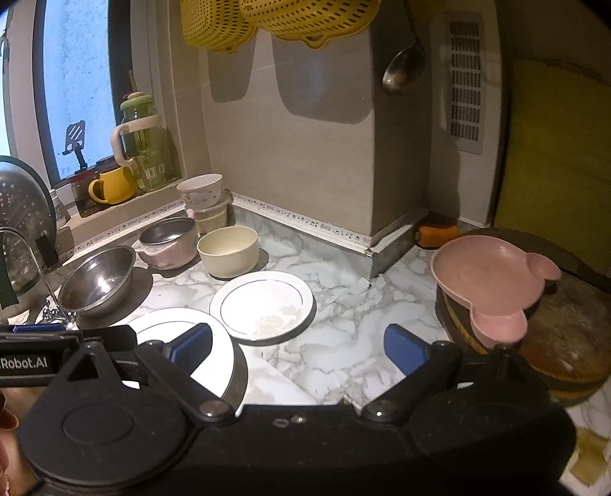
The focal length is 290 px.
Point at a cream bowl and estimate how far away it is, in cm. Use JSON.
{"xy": [225, 259], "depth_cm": 46.7}
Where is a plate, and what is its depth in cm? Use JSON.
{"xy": [266, 305], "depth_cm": 42.6}
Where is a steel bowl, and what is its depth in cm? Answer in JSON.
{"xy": [96, 288], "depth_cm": 47.9}
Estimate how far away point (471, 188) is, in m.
0.497
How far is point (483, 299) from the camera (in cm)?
31.1
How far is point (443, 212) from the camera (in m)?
0.566
